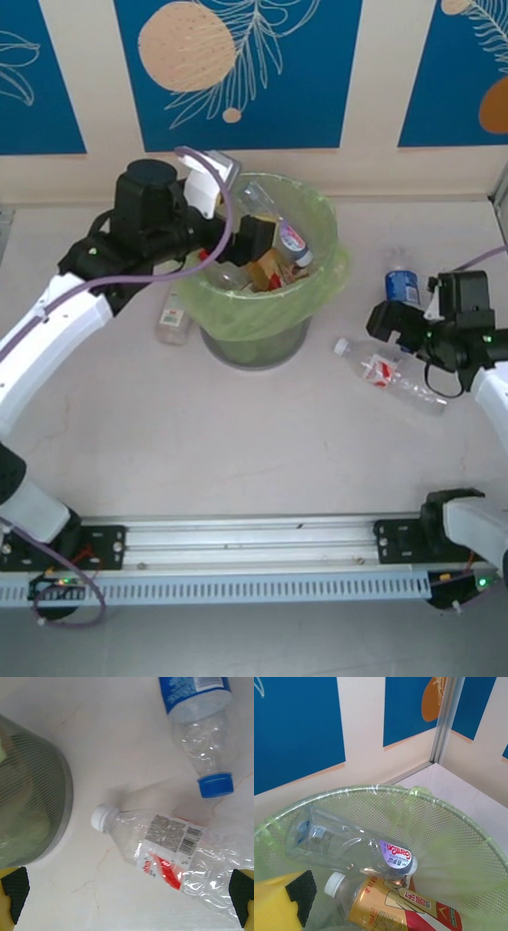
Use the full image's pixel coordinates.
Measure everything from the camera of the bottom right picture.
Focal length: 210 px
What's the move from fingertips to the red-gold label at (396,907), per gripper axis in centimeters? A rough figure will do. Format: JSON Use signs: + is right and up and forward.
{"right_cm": -2, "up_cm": -15, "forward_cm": 10}

